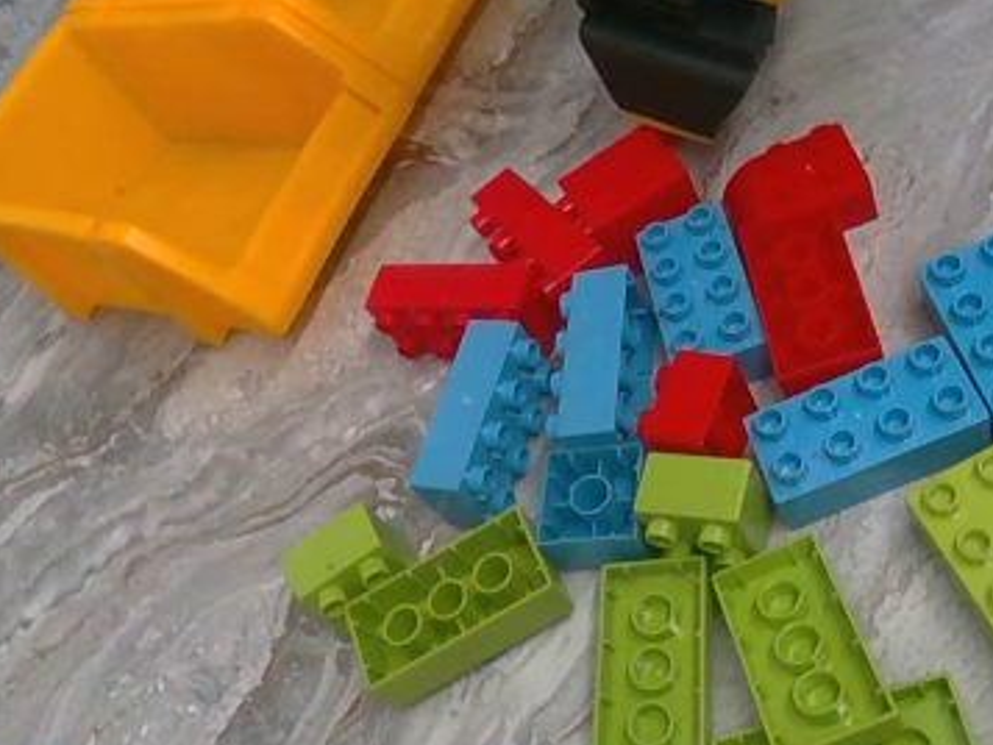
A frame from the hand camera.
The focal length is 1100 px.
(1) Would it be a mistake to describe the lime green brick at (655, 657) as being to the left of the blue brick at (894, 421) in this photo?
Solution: no
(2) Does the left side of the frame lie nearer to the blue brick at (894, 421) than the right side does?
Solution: no
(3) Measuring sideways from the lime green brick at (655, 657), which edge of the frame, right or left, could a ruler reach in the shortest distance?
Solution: right
